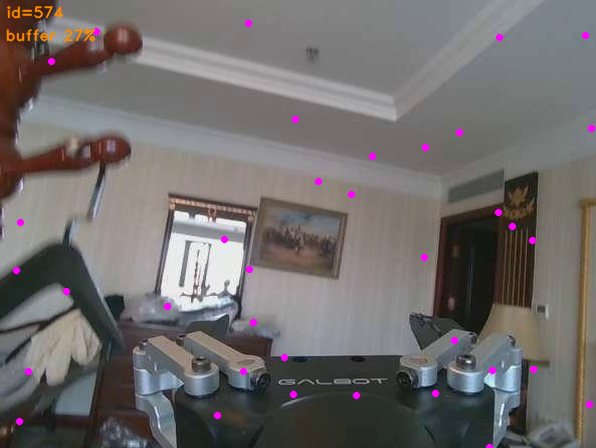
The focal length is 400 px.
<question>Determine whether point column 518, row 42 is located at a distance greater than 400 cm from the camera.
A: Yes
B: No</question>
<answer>B</answer>
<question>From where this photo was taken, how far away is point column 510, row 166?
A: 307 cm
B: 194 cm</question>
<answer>A</answer>
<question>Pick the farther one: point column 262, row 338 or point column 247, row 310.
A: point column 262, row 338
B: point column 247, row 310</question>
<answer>B</answer>
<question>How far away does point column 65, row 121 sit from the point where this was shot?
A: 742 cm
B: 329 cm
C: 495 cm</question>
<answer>B</answer>
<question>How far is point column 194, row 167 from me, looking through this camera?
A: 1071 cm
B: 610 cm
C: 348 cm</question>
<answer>C</answer>
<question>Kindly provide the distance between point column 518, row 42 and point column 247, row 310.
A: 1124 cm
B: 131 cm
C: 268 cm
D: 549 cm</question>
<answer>C</answer>
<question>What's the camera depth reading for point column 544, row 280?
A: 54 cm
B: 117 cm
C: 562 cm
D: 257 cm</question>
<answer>D</answer>
